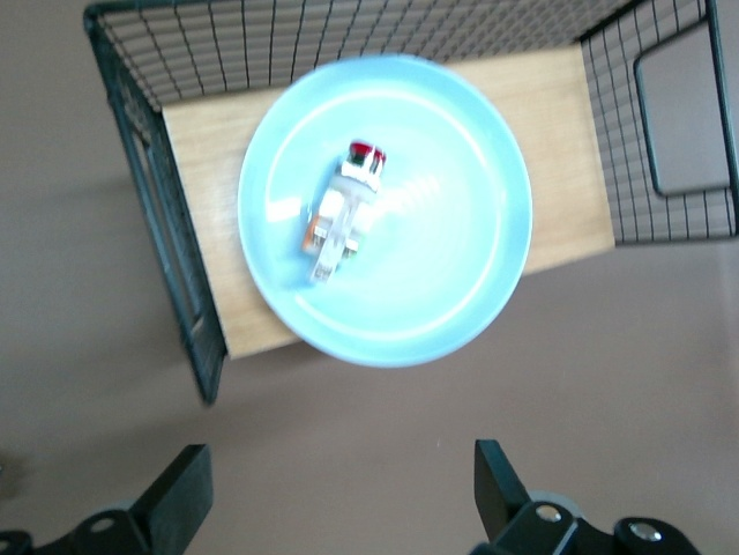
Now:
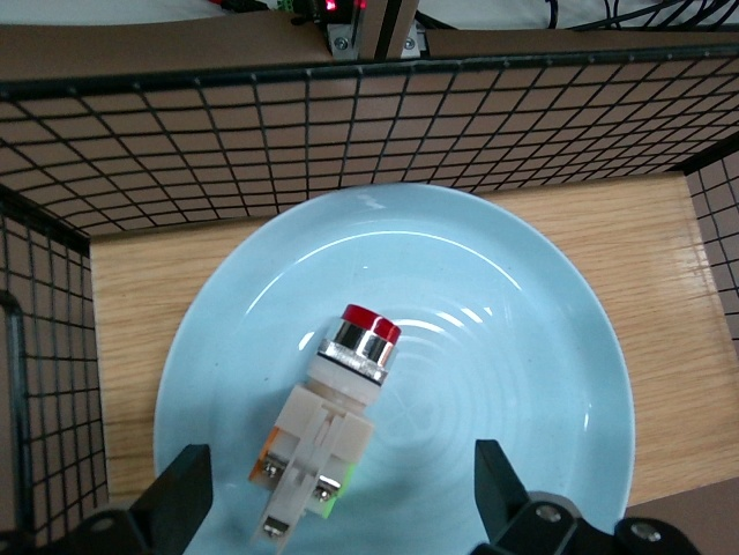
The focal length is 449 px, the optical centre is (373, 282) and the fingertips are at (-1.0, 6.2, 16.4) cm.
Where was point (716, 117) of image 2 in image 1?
[594, 3]
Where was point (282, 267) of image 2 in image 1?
[303, 119]
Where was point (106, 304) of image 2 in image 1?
[182, 152]
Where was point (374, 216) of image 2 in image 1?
[364, 81]
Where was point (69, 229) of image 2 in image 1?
[149, 97]
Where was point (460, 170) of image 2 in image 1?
[420, 46]
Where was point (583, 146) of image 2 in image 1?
[505, 26]
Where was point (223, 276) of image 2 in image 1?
[268, 125]
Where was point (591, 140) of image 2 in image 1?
[510, 22]
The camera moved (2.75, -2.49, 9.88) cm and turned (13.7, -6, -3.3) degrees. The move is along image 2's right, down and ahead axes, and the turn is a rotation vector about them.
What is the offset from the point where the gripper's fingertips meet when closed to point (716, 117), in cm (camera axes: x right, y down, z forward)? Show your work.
In image 1: (594, 3)
Lens distortion: small
Without the rotation = (594, 3) rotated by (-13.7, 6, 3.3) degrees = (640, 137)
Shift in x = 640 − 716 = -76 px
Pixels from centre = 640 − 373 = 267 px
Depth = (focal length × move right − pixels from centre × move ahead) ÷ shift = (449 × 2.75 − 267 × 9.88) ÷ (-76) = (1234.75 − 2637.96) ÷ (-76) = -1403.21 ÷ (-76) = 18.5 cm
Right of the camera ≈ 14.3 cm
Down from the camera ≈ -6.9 cm
From the fingertips = (right, down, depth) − fingertips = (14.3, -6.9, 18.5) − (-1.0, 6.2, 16.4) = (15.3, -13.1, 2.1) cm
Between the fingers? no
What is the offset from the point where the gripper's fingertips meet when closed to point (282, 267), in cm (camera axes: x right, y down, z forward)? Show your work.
In image 1: (303, 119)
Lens distortion: small
Without the rotation = (303, 119) rotated by (-13.7, 6, 3.3) degrees = (359, 232)
Shift in x = 359 − 282 = 77 px
Pixels from centre = 359 − 373 = -14 px
Depth = (focal length × move right − pixels from centre × move ahead) ÷ shift = (449 × 2.75 − (-14) × 9.88) ÷ 77 = (1234.75 − (-138.32)) ÷ 77 = 1373.07 ÷ 77 = 17.8 cm
Right of the camera = (x − centre x) × depth ÷ focal length = (282 − 373) × 17.8 ÷ 449 = -3.6 cm
Down from the camera = (y − centre y) × depth ÷ focal length = (267 − 282) × 17.8 ÷ 449 = -0.6 cm
From the fingertips = (right, down, depth) − fingertips = (-3.6, -0.6, 17.8) − (-1.0, 6.2, 16.4) = (-2.6, -6.8, 1.4) cm
Between the fingers? no
